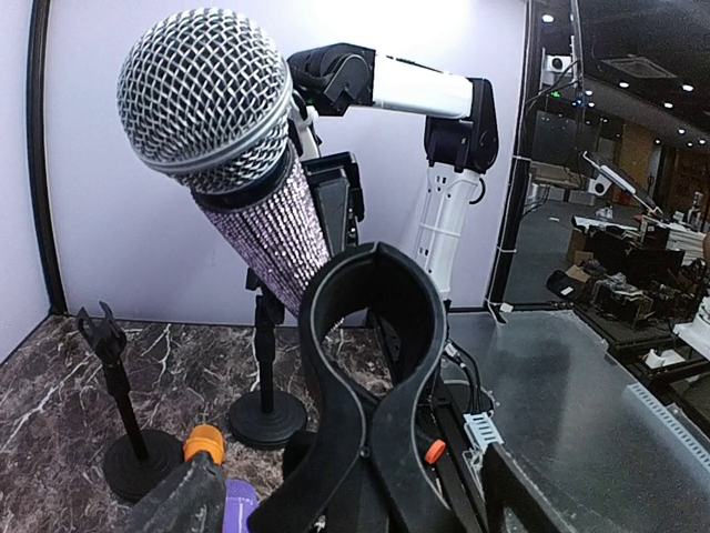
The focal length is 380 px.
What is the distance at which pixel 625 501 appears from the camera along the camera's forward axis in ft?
1.114

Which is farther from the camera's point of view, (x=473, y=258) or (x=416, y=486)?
(x=473, y=258)

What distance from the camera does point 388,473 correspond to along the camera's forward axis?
76mm

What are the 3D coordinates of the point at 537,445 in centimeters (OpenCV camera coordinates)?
(27.3, 25.3, 45.5)

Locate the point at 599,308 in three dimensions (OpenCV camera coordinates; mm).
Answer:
(2124, 335, 2694)

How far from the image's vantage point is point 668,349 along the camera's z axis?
0.648m

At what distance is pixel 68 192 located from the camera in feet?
2.140

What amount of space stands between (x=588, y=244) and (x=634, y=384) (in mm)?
3315

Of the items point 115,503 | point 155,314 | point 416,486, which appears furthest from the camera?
point 155,314

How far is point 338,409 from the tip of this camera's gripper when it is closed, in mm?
20

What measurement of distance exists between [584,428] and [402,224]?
51.3cm

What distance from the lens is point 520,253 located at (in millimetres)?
3733

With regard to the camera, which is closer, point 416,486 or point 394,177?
point 416,486

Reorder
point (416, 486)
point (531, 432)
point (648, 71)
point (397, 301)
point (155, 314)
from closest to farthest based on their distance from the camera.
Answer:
point (416, 486), point (397, 301), point (531, 432), point (155, 314), point (648, 71)

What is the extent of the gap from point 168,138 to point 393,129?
0.662 meters

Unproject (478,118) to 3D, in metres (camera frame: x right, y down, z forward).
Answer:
(0.169, -0.190, 0.439)

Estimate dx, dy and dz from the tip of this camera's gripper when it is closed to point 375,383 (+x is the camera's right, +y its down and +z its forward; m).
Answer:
(0.045, 0.130, 0.497)

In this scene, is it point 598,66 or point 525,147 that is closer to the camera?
point 525,147

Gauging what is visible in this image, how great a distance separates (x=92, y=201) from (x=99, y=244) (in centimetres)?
9.5

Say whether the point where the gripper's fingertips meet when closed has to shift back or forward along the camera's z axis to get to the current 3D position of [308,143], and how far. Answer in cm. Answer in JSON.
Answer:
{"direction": "forward", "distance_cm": 16.9}

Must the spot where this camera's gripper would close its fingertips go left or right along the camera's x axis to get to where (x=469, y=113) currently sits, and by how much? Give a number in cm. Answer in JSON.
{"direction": "right", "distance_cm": 15.4}

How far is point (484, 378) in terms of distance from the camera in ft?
2.001

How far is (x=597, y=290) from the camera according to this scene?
106.53 inches

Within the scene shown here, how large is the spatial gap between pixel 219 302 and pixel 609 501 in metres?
0.783

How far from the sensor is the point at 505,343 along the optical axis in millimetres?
714

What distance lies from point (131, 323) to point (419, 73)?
678 millimetres

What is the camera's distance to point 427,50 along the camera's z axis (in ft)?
2.075
